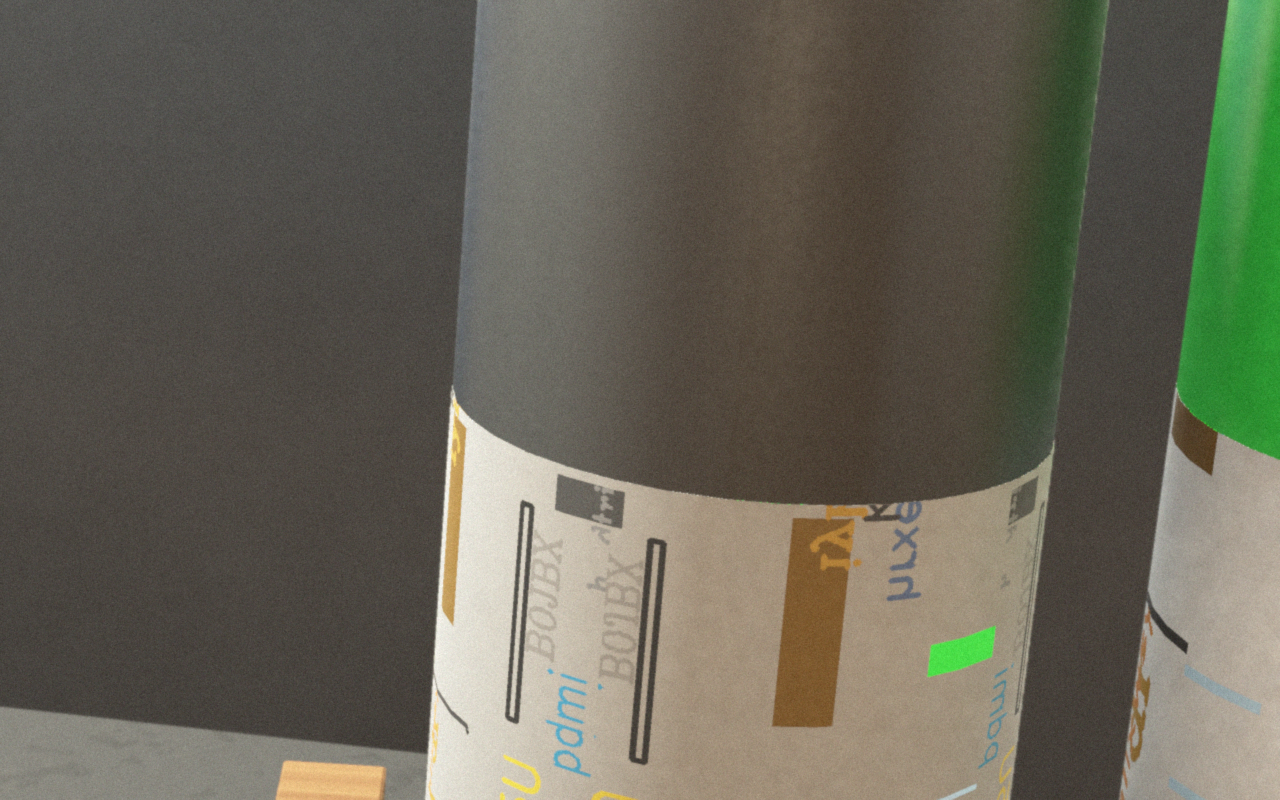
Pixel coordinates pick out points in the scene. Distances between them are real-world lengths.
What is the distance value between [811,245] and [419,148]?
1.851 ft

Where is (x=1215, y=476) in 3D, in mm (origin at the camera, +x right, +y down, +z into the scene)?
(86, 11, 457)

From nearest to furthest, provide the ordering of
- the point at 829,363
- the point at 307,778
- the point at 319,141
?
the point at 829,363 → the point at 307,778 → the point at 319,141

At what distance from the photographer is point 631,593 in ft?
1.363

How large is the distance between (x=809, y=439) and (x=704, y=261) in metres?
0.028

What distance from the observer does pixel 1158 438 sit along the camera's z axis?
37.67 inches

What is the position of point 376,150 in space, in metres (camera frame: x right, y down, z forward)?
(-0.082, -0.077, 0.953)

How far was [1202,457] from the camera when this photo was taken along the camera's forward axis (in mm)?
461

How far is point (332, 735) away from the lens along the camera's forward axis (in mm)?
1011

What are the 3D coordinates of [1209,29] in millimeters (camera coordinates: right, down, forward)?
(170, -111, 919)

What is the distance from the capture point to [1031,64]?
40.3cm

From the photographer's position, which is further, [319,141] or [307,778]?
[319,141]

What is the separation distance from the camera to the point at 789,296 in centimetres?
40.0

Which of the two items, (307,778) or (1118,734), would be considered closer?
(307,778)

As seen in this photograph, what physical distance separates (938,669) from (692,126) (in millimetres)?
85

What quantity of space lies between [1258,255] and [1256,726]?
70mm

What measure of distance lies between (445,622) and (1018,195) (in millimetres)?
106

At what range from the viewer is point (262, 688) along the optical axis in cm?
100.9

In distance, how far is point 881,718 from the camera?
1.385ft

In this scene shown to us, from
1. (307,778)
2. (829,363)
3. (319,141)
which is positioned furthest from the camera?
(319,141)

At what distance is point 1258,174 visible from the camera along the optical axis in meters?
0.444

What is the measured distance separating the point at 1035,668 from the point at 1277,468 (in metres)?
0.543

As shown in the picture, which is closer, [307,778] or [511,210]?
[511,210]
